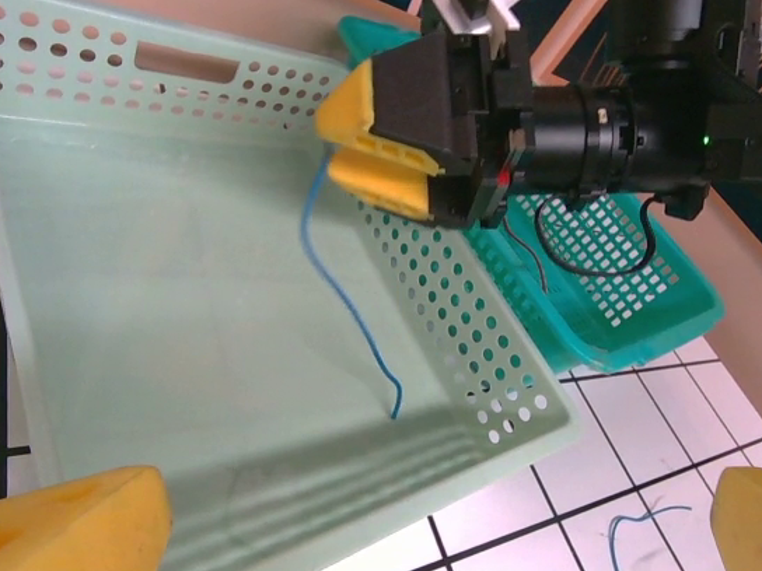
If the hand keeps moving straight where it points, how far until the fingertips are level with the pale green plastic basket located at (x=185, y=344) (mm)? A rough figure will do. Reply in plain English.
Roughly 193 millimeters.
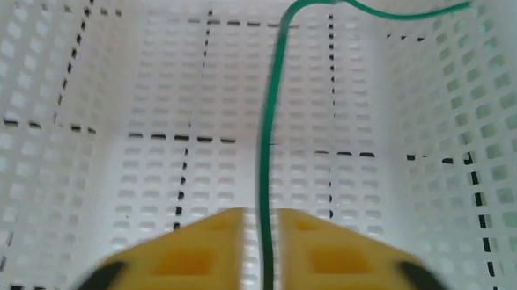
If the hand keeps moving straight where it points, how far until the fingertips are level with the white basket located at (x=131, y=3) (mm)? A rough figure will do. Reply in plain English.
Roughly 201 millimeters.
